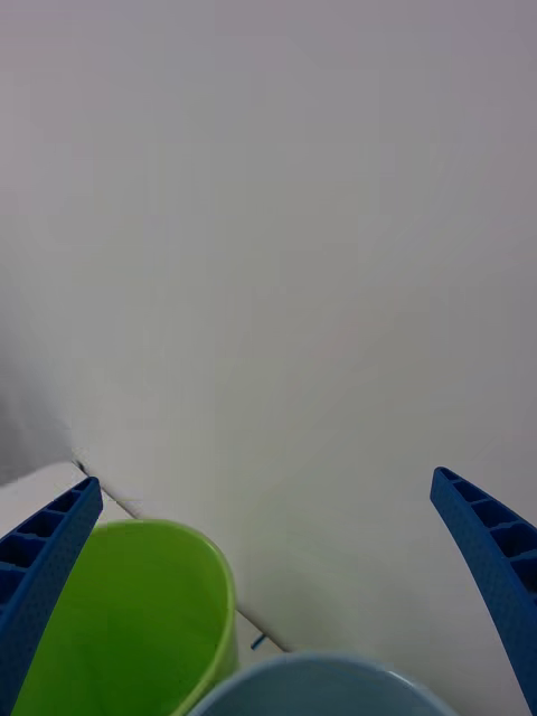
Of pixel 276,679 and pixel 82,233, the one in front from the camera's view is pixel 276,679.
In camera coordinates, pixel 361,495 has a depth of 34.4 centimeters.
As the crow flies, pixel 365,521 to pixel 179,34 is 40.9 centimeters.
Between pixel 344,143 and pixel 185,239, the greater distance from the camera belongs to pixel 185,239.
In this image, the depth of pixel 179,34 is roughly 33.5 centimeters.
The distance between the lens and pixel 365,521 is 35.2 centimeters.
